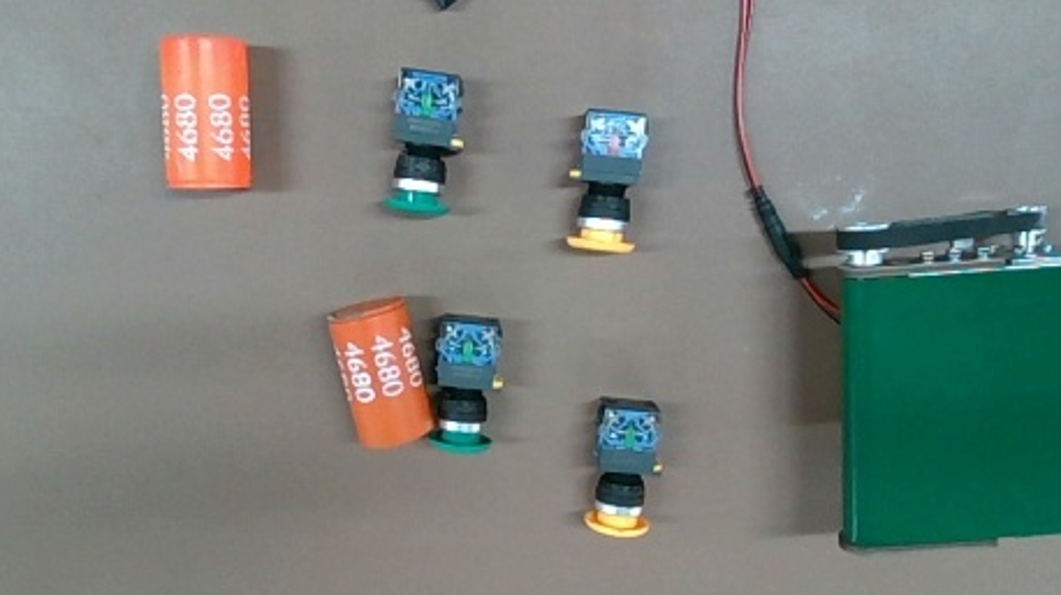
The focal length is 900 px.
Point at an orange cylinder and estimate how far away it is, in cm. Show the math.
Location: (202, 68)
Edge pixels: (203, 35), (208, 187)
Size in pixels = √((208 − 203)² + (187 − 35)²) = 152 px
True size ≈ 8.1 cm
Distance from the camera = focal length × true size / size in pixels = 900 × 8.1 / 152 = 48.0 cm
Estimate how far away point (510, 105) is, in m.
0.52
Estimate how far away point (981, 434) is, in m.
0.48
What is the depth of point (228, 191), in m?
0.53
